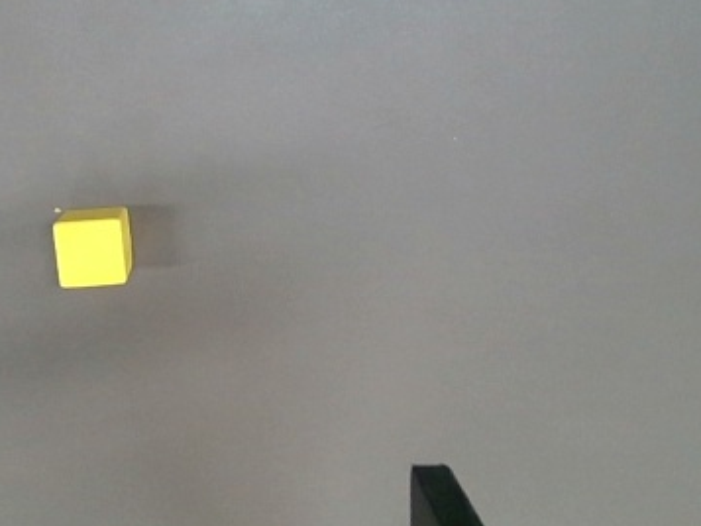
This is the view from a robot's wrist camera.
Query: What's the depth of the yellow block at pixel <91, 236> in this frame? In centimetres, please. Return JSON.
Result: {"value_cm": 54.4}
Query: Gripper aimed at the yellow block at pixel <91, 236>, within 5 centimeters? Return JSON.
Result: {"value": false}
